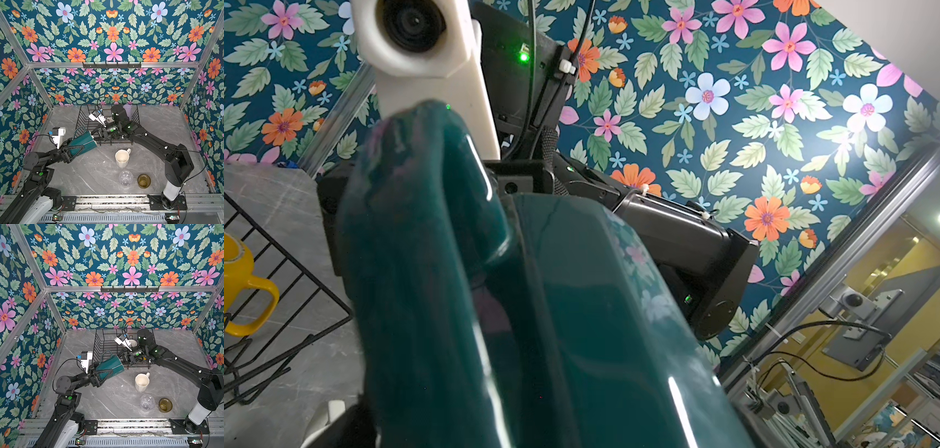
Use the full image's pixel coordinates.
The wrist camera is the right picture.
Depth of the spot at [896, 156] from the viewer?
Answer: 79.0 cm
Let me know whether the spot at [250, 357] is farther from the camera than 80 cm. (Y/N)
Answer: N
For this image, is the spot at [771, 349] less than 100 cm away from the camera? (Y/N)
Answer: Y
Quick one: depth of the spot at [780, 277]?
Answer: 82.0 cm
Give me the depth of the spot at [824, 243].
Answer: 81.1 cm
